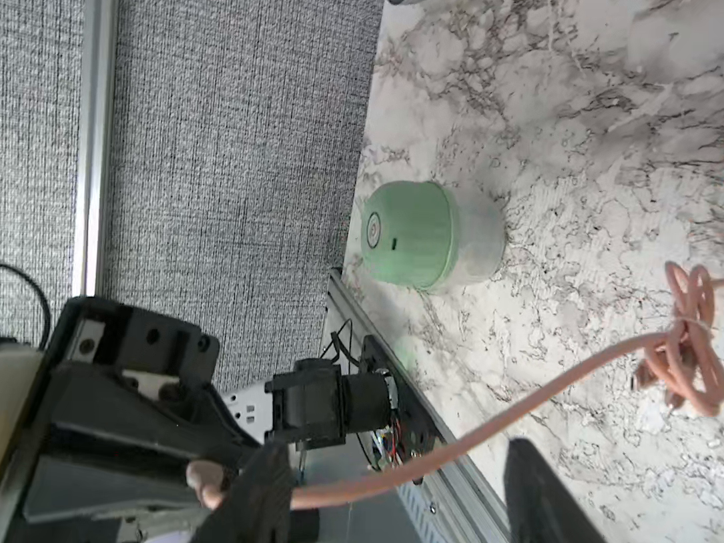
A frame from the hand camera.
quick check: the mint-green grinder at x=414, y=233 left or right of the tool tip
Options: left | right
right
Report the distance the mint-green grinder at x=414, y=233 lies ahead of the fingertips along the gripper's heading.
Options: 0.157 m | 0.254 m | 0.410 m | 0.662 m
0.254 m
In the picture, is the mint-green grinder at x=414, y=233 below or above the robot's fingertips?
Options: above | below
above
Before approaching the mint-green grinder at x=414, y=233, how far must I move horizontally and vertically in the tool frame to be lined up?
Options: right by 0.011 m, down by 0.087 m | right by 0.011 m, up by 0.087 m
right by 0.011 m, down by 0.087 m
